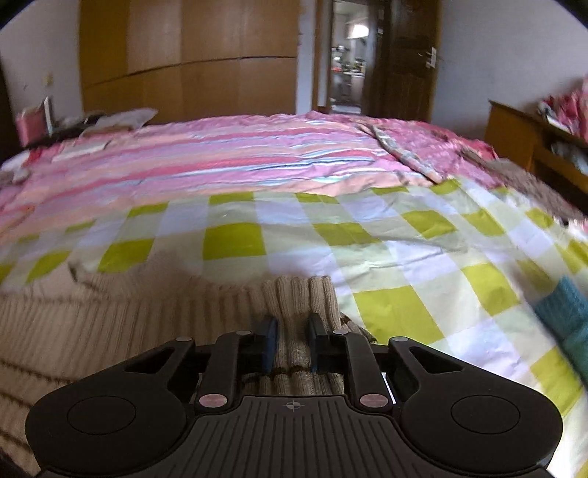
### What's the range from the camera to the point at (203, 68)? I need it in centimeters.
155.1cm

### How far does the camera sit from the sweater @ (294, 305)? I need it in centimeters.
16.0cm

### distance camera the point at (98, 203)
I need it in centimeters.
35.0cm

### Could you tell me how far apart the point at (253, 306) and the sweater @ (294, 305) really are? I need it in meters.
0.026m

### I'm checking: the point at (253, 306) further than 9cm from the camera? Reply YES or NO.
YES

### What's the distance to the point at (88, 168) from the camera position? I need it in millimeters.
515mm

